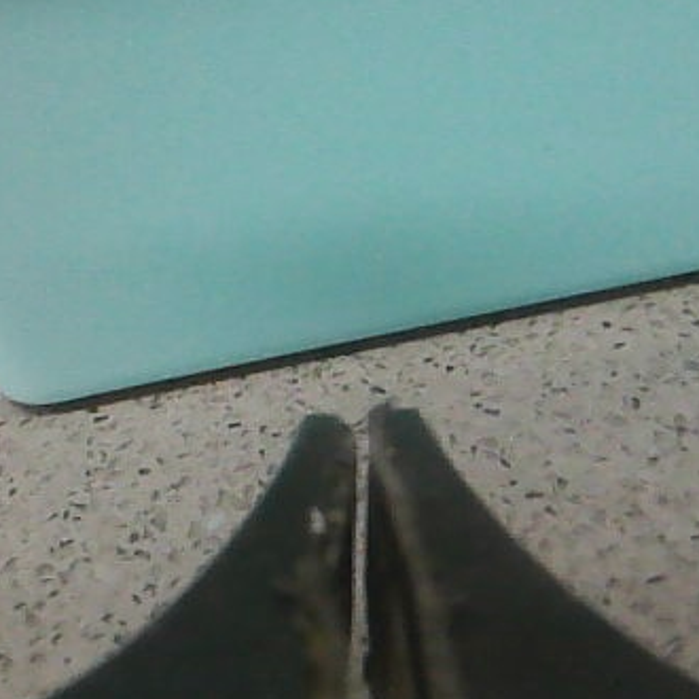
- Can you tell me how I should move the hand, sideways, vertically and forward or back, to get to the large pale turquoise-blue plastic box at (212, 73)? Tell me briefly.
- About 0.8 inches left, 1.6 inches up and 2.3 inches forward.
